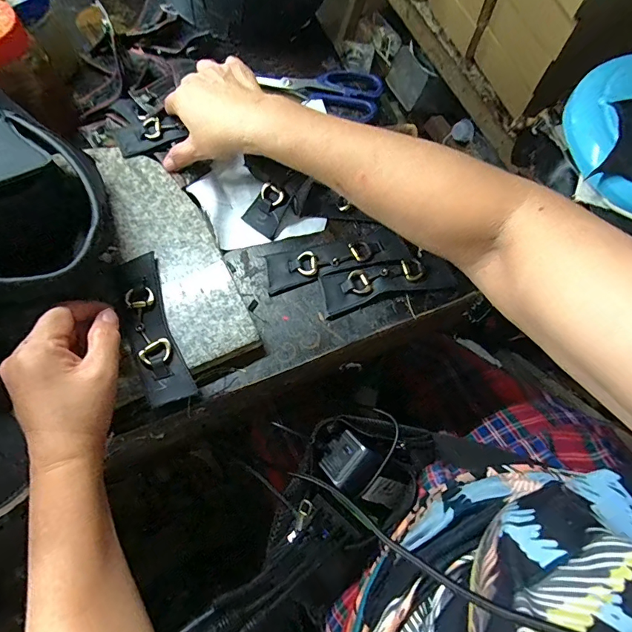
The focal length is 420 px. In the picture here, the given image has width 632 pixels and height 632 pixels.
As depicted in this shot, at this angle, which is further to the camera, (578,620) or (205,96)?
(205,96)

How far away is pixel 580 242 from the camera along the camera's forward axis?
0.25m

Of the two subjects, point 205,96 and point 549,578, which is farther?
point 205,96

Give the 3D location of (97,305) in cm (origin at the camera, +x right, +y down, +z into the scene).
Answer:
(-17.0, -0.8, 32.3)

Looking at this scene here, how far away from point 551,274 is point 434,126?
113.3cm

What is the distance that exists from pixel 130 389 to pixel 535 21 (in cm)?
88.5

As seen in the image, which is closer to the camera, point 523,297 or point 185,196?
point 523,297

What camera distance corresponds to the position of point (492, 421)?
0.50 meters

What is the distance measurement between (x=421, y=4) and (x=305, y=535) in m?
1.22

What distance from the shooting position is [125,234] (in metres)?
0.39

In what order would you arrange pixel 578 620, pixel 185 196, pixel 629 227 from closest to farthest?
1. pixel 578 620
2. pixel 185 196
3. pixel 629 227

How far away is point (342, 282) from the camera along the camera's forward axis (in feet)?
1.29

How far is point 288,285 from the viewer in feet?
1.29

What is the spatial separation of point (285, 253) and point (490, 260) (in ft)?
0.62

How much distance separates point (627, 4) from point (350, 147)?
68.9cm

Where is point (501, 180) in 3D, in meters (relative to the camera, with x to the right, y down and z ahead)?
(0.130, -0.095, 0.291)

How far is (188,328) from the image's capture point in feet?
1.18

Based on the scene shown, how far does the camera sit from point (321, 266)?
1.315 feet

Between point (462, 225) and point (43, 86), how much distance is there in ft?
1.41

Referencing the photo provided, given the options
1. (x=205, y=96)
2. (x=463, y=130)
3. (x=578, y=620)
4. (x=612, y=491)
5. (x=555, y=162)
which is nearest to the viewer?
(x=578, y=620)

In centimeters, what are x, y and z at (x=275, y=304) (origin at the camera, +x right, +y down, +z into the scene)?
(-3.8, -1.1, 39.1)

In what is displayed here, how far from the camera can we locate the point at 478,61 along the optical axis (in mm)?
930

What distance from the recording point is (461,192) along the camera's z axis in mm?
285
